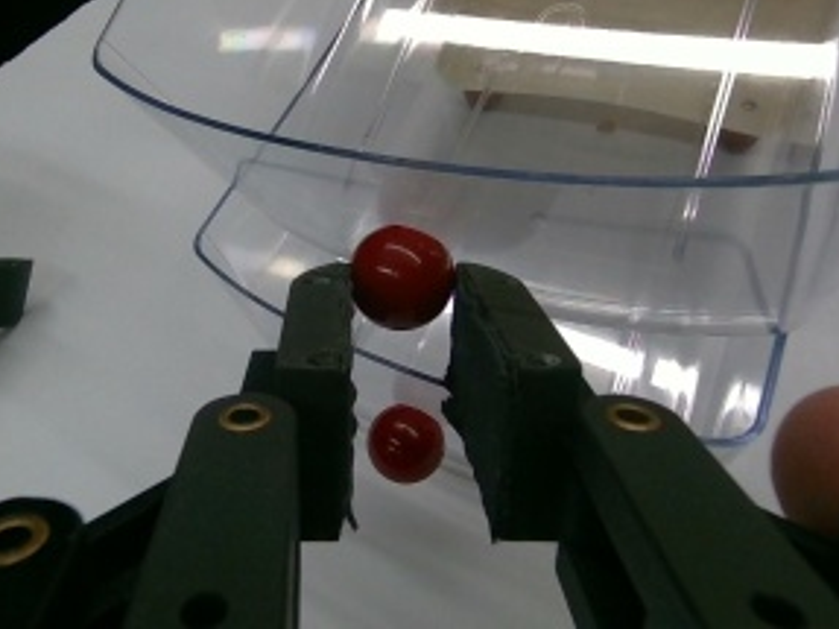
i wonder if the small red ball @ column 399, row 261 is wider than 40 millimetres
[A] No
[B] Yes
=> A
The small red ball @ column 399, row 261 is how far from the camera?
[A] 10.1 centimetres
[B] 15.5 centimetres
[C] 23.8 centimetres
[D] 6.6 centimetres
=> A
